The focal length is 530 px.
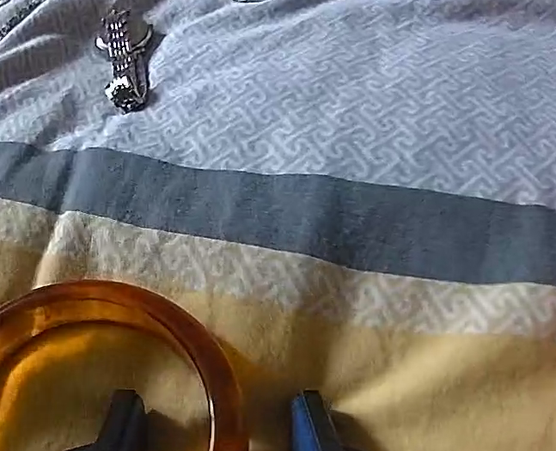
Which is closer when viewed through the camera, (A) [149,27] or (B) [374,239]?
(B) [374,239]

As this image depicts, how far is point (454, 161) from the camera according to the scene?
14.1 cm

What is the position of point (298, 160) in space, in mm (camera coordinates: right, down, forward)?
(6, -18, 146)

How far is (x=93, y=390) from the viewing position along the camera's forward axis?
0.111 meters

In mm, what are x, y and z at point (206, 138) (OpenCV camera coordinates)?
(-21, -26, 154)

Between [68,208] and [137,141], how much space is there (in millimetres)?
30

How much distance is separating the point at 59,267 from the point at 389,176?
0.090m

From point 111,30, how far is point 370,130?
12.0 centimetres

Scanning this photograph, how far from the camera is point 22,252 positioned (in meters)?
0.133

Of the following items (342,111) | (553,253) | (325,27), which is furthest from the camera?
(325,27)

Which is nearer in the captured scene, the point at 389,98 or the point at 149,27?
the point at 389,98

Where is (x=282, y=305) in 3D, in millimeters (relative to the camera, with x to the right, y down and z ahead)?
(1, 18, 119)

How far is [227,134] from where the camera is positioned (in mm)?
155

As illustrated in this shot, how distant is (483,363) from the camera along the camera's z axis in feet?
0.353

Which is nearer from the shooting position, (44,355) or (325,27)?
(44,355)

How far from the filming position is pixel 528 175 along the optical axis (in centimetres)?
13.6

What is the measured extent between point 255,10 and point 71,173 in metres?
0.100

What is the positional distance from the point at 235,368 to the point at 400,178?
6.6 centimetres

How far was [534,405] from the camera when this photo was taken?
10.1 cm

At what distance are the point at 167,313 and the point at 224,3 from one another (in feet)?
0.479

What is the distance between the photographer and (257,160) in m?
0.147

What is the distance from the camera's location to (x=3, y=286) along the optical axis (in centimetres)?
12.7

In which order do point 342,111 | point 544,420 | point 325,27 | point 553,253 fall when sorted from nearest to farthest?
point 544,420 < point 553,253 < point 342,111 < point 325,27
